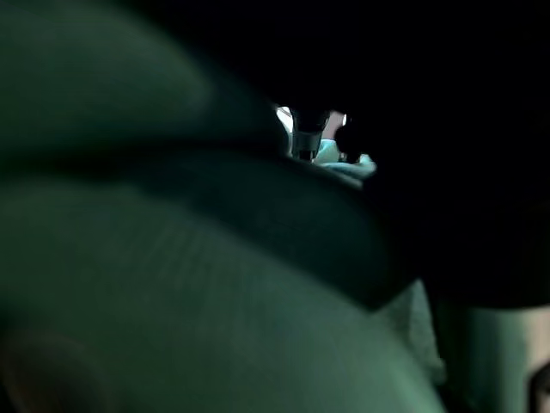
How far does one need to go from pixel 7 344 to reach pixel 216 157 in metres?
0.056

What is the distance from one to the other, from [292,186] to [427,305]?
0.053m

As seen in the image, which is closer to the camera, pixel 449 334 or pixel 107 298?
pixel 107 298

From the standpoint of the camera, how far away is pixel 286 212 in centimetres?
6.2

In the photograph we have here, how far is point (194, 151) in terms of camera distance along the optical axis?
0.061 metres

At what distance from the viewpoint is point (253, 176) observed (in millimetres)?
62

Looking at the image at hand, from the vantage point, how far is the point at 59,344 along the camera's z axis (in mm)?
47

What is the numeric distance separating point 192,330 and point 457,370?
0.075 m

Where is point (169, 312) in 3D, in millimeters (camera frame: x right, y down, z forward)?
(-20, 17, 47)

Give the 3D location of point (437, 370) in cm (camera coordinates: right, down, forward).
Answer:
(4.5, 4.5, 7.5)

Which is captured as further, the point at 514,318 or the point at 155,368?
the point at 514,318

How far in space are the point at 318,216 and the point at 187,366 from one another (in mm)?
41

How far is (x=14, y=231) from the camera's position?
0.154 ft

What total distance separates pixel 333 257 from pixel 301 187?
0.062 feet

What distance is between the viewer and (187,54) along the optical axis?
54mm

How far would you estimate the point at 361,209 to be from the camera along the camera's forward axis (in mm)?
66

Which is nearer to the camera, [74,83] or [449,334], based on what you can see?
[74,83]

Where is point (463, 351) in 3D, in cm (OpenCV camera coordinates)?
(5.0, 3.8, 7.2)

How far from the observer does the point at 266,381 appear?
4.6 centimetres

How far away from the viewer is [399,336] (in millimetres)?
63

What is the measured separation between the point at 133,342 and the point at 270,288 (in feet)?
0.084
